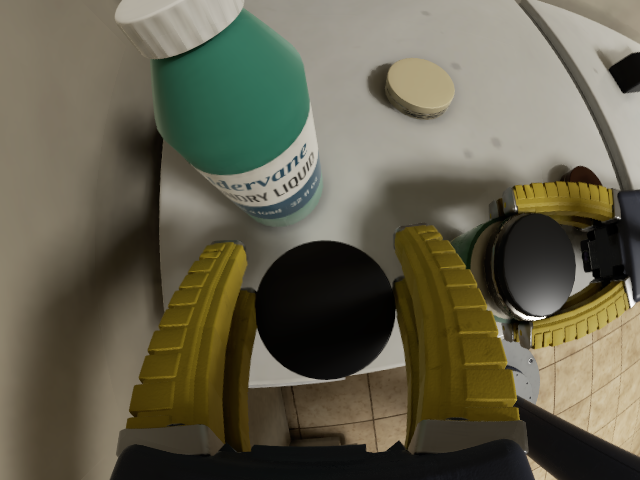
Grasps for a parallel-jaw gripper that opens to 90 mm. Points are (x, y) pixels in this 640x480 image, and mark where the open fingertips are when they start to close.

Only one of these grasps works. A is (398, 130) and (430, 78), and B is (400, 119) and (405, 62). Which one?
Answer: B

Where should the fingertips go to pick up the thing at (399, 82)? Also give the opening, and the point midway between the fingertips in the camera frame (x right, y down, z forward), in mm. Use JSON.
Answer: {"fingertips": [[379, 78], [455, 107]], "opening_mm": 90, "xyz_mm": [107, -162, 272]}

